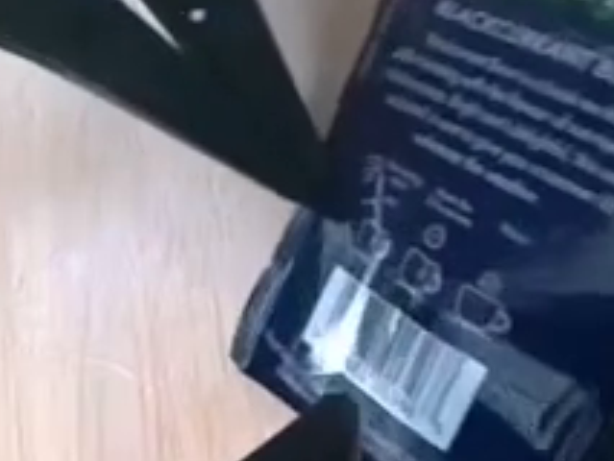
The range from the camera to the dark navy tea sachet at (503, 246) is 11.5 cm.
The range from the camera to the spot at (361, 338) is 12.8 cm.
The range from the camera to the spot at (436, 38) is 12.9 cm.
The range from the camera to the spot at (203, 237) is 16.0 cm.
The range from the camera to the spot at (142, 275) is 17.0 cm.
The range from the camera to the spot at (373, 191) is 13.1 cm.
